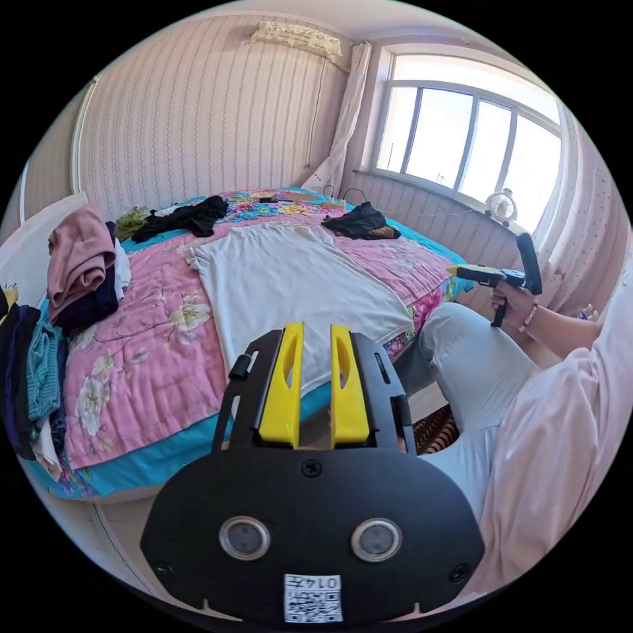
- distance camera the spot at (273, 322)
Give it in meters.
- 0.402 m.
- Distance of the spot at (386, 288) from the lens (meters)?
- 0.570 m.
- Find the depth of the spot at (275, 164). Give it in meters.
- 1.725 m.
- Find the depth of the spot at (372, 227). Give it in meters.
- 0.913 m.
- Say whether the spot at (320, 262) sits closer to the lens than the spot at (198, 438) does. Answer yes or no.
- No.
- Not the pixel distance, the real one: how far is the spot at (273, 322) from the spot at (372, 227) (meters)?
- 0.824 m.
